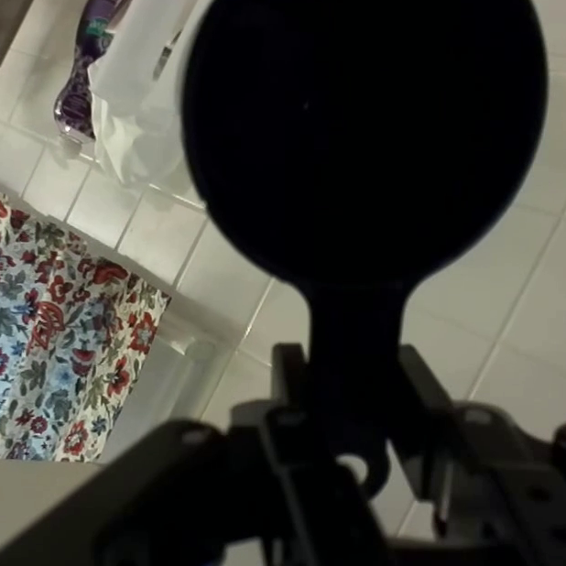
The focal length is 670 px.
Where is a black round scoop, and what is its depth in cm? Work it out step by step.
Pixel: (366, 89)
Edges: (198, 190), (516, 190)
Size in the image = 516 - 198 = 318 px
Actual size: about 6.6 cm
Distance = focal length * actual size / size in the image = 670 * 6.6 / 318 = 13.9 cm
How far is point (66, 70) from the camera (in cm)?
92.0
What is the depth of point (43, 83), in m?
0.94
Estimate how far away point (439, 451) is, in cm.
13.0
